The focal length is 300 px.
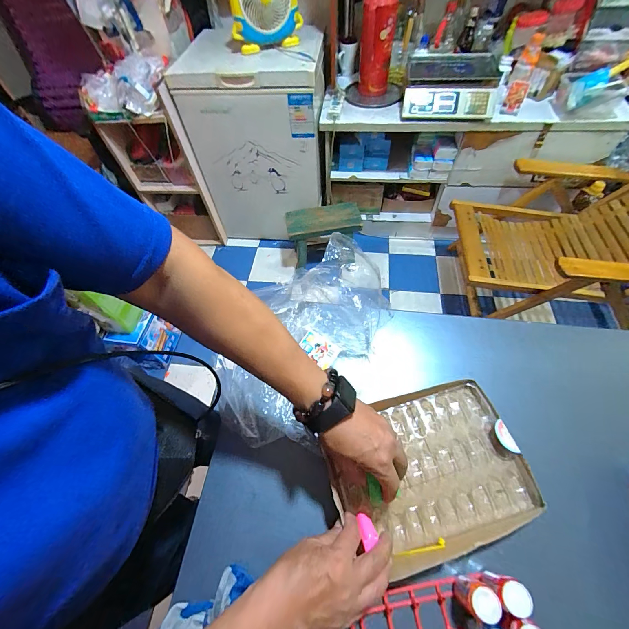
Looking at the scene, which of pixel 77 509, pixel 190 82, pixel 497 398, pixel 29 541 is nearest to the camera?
pixel 29 541

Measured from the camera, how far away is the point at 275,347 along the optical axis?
1.006 feet

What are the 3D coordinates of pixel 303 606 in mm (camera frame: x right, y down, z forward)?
(-11, 276, 293)

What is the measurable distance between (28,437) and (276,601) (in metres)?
0.26

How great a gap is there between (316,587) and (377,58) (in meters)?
1.57

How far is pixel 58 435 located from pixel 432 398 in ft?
1.48

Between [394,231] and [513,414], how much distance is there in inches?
51.52

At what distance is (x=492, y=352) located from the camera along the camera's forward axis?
535 millimetres

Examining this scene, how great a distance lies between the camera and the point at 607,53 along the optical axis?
108.4 centimetres

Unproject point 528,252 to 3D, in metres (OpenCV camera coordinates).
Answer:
(1.066, -0.311, 1.520)

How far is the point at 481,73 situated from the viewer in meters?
1.18

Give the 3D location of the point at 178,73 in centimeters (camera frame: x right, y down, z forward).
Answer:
(-50.9, -90.5, 109.3)

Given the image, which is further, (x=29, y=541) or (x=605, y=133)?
(x=605, y=133)

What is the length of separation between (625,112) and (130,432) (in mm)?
1802

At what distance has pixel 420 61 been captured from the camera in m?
1.24

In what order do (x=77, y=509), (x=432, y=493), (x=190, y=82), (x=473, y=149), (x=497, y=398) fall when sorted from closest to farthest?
(x=77, y=509) < (x=432, y=493) < (x=497, y=398) < (x=190, y=82) < (x=473, y=149)

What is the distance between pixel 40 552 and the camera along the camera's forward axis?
0.20 metres

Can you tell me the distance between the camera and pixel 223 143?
126.2cm

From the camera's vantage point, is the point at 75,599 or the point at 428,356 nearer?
the point at 75,599

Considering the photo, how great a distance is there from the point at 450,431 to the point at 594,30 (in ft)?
5.01

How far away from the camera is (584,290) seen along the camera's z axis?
3.665 feet

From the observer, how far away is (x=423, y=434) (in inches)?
17.42

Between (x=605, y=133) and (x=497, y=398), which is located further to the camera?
(x=605, y=133)
